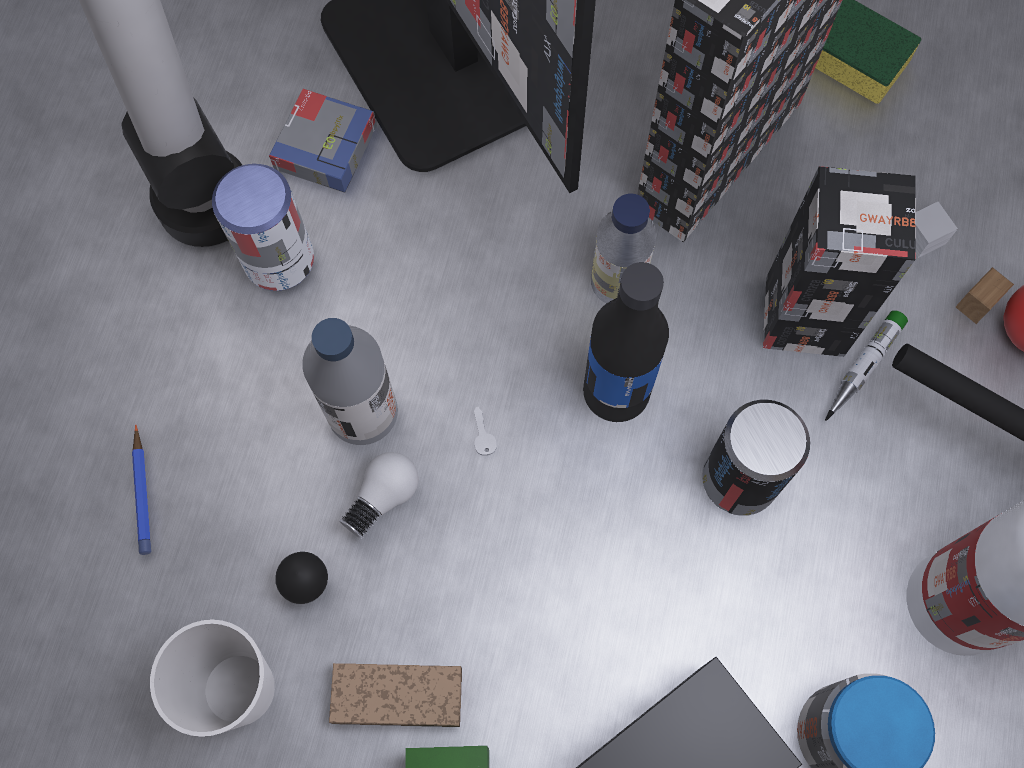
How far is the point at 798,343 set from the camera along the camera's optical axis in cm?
102.2

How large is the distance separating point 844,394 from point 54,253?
28.86 inches

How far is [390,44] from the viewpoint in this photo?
1.143 meters

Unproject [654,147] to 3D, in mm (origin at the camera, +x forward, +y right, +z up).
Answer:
(978, 121, 200)

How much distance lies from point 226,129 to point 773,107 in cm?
51.9

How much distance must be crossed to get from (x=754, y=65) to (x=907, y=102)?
33.5cm

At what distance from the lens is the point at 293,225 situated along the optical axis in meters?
0.985

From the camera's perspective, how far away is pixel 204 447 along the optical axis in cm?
101.5

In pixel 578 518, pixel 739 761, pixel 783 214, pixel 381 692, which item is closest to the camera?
pixel 739 761

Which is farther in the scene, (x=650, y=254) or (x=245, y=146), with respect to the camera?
(x=245, y=146)

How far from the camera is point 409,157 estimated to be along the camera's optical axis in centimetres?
110.0

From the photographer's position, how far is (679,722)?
2.804ft

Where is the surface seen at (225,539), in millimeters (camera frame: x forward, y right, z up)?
(987, -245, -133)

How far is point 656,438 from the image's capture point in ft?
3.328

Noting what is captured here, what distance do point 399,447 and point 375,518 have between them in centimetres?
7.2

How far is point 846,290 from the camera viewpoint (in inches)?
35.88

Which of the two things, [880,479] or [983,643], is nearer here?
[983,643]
